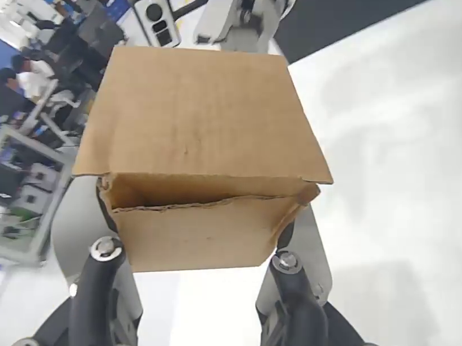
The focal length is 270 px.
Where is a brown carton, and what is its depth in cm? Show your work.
Position in the image: (205, 151)
Endpoints: (76, 159), (324, 159)
Size in pixels = 324 − 76 = 248 px
Physical size ≈ 8.5 cm
Distance = focal length × physical size / size in pixels = 270 × 8.5 / 248 = 9.3 cm
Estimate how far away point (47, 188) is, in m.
2.800
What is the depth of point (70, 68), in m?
3.874
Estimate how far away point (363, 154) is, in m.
0.404
